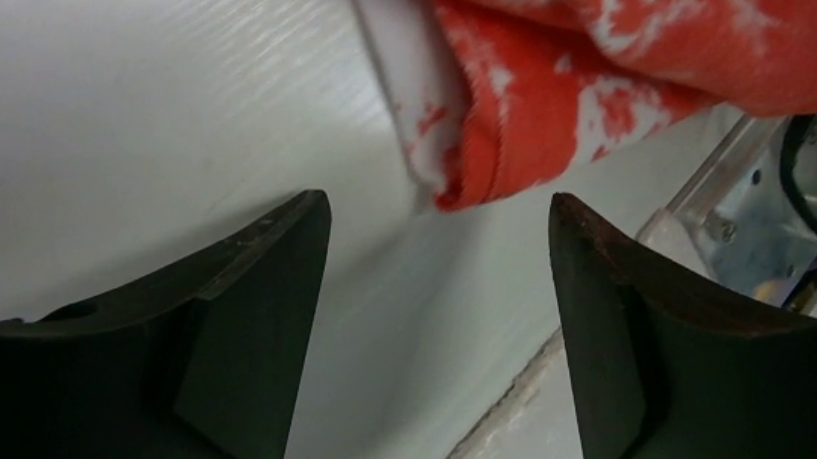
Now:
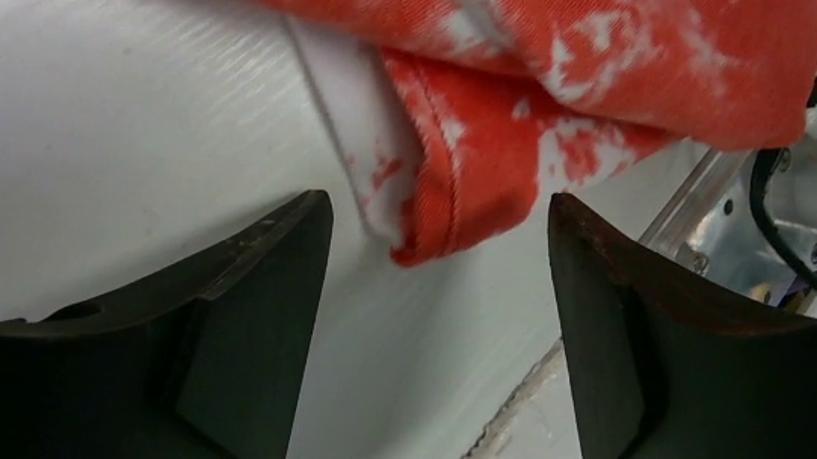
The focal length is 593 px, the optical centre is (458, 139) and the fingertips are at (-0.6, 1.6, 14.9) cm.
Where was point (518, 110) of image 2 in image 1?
[560, 66]
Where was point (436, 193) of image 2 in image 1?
[482, 138]
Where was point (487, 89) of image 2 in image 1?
[530, 43]
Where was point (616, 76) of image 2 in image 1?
[662, 29]
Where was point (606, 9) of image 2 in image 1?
out of view
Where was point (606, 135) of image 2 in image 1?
[643, 95]
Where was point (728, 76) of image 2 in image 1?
[768, 36]
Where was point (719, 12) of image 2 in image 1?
out of view
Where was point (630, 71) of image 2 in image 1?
[675, 25]
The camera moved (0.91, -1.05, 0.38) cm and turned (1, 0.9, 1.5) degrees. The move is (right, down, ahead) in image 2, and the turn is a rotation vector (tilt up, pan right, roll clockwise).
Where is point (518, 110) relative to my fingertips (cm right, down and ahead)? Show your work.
In image 1: (560, 66)
Lens distortion: small
With the camera's turn undone = (560, 66) rotated by (-1, -0.9, -1.5) degrees = (548, 74)
Shift in y = 74 - 110 = -36 px
Pixels from centre = 74 - 139 = -65 px
Depth = (focal length * move down - pixels from centre * move ahead) / shift = (593 * (-1.05) - (-65) * 0.38) / (-36) = (-622.65 - (-24.7)) / (-36) = -597.95 / (-36) = 16.6 cm
Right of the camera = (x - centre x) * depth / focal length = (518 - 458) * 16.6 / 593 = 1.7 cm
Down from the camera = (y - centre y) * depth / focal length = (110 - 139) * 16.6 / 593 = -0.8 cm
From the fingertips = (right, down, depth) - fingertips = (1.7, -0.8, 16.6) - (-0.6, 1.6, 14.9) = (2.3, -2.4, 1.7) cm
Between the fingers? no
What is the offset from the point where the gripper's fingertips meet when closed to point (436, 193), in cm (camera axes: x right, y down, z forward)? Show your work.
In image 1: (482, 138)
Lens distortion: small
With the camera's turn undone = (482, 138) rotated by (-1, -0.9, -1.5) degrees = (473, 148)
Shift in y = 148 - 193 = -45 px
Pixels from centre = 148 - 139 = 9 px
Depth = (focal length * move down - pixels from centre * move ahead) / shift = (593 * (-1.05) - 9 * 0.38) / (-45) = (-622.65 - 3.42) / (-45) = -626.07 / (-45) = 13.9 cm
Right of the camera = (x - centre x) * depth / focal length = (436 - 458) * 13.9 / 593 = -0.5 cm
Down from the camera = (y - centre y) * depth / focal length = (193 - 139) * 13.9 / 593 = 1.3 cm
From the fingertips = (right, down, depth) - fingertips = (-0.5, 1.3, 13.9) - (-0.6, 1.6, 14.9) = (0.1, -0.3, -1.0) cm
Between the fingers? maybe
